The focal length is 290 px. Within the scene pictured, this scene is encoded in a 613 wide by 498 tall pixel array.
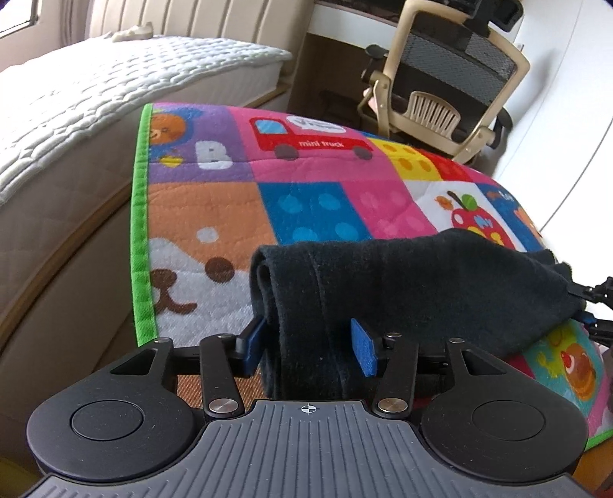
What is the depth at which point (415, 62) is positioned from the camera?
77.0 cm

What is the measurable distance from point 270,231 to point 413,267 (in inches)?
4.39

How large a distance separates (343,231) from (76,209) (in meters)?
0.423

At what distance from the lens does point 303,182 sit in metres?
0.274

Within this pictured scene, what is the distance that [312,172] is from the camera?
11.26 inches

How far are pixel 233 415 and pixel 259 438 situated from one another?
11 mm

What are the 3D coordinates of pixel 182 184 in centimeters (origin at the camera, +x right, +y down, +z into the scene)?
(-10.3, -5.6, 22.1)

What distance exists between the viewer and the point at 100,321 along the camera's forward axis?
504 millimetres

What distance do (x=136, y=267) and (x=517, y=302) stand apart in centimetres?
30.1

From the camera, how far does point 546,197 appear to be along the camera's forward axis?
1.817 ft

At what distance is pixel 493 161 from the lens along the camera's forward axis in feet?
2.949

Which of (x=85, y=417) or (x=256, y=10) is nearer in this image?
(x=85, y=417)

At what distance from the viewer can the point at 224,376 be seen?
73 mm

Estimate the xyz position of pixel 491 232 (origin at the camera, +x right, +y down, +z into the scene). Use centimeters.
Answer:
(25.8, -2.6, 33.8)

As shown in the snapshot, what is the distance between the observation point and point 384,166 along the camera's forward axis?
0.338 meters

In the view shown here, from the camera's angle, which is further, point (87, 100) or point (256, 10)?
point (256, 10)

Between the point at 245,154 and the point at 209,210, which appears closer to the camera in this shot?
the point at 209,210

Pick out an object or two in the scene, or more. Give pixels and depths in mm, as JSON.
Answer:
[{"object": "office chair", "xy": [444, 77], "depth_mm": 768}, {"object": "dark garment", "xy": [402, 290], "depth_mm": 167}, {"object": "play mat", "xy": [306, 179], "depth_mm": 277}, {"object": "bed", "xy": [114, 100], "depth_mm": 370}]
